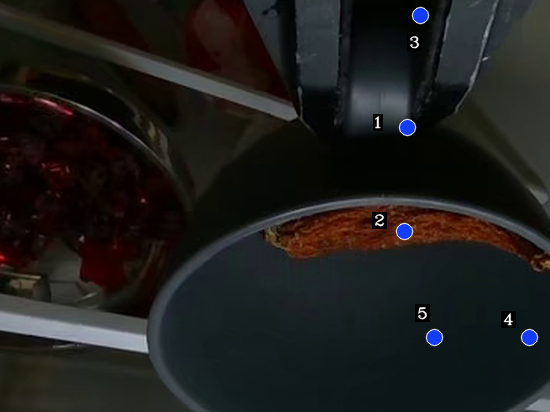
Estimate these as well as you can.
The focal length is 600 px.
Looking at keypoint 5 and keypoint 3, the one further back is keypoint 5.
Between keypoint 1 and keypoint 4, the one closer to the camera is keypoint 1.
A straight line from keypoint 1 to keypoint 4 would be 8.3 centimeters long.
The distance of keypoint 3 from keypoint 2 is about 7.3 centimeters.
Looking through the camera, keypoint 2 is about 14.5 centimeters away.
